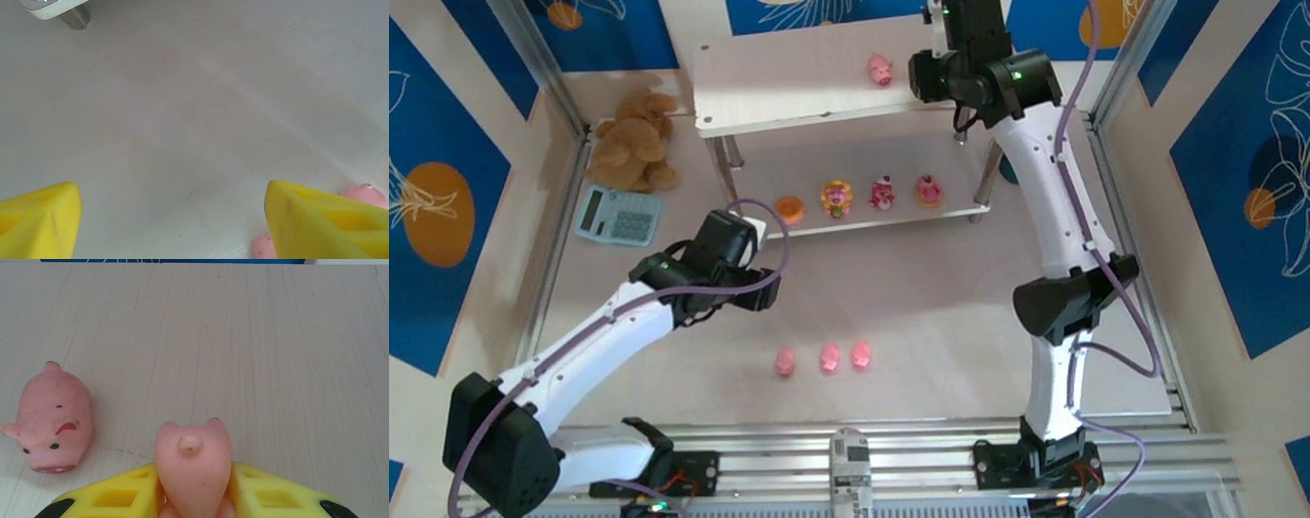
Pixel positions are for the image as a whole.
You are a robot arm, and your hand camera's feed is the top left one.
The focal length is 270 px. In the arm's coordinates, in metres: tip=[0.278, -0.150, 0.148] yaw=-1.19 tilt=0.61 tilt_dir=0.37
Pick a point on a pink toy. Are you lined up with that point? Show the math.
Pink toy: at (361, 195)
Going straight down, the gripper lands at: (171, 163)
Gap right in the image: about 0.144 m
Gap up in the image: about -0.025 m
Image right, in the arm's axes = (cos(yaw), sin(yaw)) = (cos(-1.19), sin(-1.19)) = (0.372, -0.928)
Image up, in the arm's axes = (-sin(yaw), cos(yaw)) = (0.928, 0.372)
Move = gap right * image right + gap up * image up = 0.144 * (0.372, -0.928) + (-0.025) * (0.928, 0.372) = (0.030, -0.143) m
New position = tip + move = (0.278, -0.150) + (0.030, -0.143) = (0.308, -0.293) m
Distance to move = sqrt(0.030^2 + (-0.143)^2) = 0.146 m
Lined up (within 0.02 m)? 0.146 >= 0.02, so no
